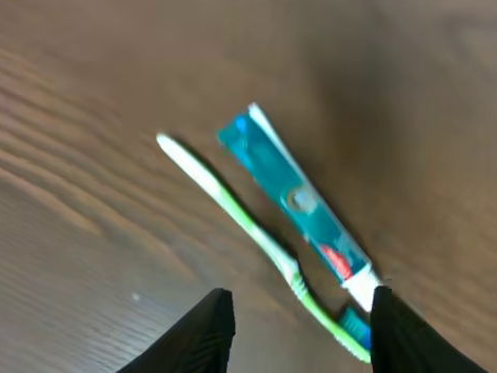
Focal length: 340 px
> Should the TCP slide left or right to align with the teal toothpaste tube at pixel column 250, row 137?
left
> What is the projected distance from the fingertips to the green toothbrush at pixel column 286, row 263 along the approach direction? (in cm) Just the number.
9.3
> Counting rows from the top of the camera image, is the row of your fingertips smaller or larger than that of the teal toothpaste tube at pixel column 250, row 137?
Larger.
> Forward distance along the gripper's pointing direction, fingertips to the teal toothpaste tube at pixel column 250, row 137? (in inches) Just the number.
5.4
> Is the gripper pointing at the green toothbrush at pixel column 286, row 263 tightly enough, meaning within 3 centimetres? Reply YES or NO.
NO.
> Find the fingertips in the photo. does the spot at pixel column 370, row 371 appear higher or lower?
Lower.
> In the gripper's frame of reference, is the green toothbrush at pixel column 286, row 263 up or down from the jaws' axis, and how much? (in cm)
down: 6.1
